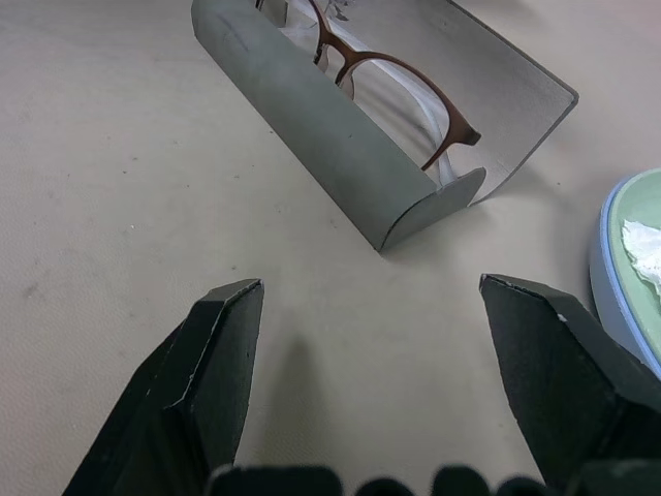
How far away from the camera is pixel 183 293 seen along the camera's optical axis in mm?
121

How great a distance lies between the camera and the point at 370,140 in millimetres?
143

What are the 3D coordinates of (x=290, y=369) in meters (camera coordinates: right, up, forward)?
(-0.010, -0.034, 0.116)

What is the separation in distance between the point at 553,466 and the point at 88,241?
0.426ft

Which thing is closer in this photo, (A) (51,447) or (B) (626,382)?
(B) (626,382)

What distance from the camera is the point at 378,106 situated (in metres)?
0.21

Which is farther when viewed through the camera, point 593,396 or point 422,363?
point 422,363

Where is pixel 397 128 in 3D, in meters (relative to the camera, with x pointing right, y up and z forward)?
(0.035, 0.059, 0.199)

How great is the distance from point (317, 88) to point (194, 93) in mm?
57

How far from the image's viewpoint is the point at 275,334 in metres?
0.12

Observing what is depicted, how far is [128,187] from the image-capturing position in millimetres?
137

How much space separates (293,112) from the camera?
0.16m

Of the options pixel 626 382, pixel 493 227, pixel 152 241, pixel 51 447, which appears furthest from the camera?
pixel 493 227

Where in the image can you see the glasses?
[392, 78]

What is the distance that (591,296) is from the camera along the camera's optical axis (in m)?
0.17

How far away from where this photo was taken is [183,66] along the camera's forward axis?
0.18 metres

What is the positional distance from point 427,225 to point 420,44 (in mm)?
88

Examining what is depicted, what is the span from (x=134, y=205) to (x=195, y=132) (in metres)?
0.04
